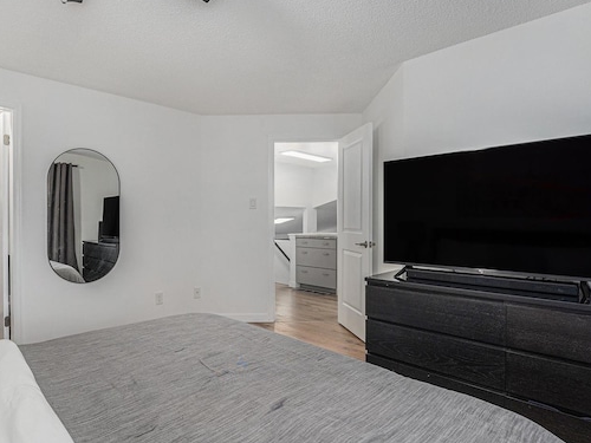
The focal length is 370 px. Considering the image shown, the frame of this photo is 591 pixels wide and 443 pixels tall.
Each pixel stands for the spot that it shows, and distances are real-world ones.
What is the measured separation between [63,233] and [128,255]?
63cm

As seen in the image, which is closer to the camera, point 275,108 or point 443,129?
point 443,129

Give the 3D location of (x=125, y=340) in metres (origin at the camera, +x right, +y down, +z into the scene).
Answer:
(-0.72, 0.51, 1.54)

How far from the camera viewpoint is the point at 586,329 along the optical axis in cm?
165

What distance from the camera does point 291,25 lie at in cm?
218

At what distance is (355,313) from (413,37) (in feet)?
7.74

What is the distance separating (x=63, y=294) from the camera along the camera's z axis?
296 cm

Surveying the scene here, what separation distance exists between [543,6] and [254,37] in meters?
1.62

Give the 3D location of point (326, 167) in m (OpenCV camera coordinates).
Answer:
(0.56, -1.02, 6.97)

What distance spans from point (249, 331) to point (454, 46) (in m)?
2.28

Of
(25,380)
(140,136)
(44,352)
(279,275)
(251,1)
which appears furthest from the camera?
(279,275)

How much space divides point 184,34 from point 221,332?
1.80 m

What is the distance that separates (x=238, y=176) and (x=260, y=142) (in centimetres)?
45

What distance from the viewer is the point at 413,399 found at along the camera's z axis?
1.09 meters

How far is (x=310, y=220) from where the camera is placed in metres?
7.24

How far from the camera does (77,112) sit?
10.0 feet

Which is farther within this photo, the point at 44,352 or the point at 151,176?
the point at 151,176

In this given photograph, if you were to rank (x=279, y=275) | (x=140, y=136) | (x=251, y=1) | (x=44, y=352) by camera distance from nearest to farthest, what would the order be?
1. (x=44, y=352)
2. (x=251, y=1)
3. (x=140, y=136)
4. (x=279, y=275)

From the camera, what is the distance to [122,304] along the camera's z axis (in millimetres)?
3342

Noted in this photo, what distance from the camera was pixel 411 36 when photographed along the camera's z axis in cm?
239

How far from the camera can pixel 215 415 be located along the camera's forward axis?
0.98 metres

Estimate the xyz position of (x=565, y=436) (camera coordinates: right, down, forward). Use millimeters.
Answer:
(1144, 916, 1693)

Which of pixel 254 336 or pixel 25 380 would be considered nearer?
pixel 25 380
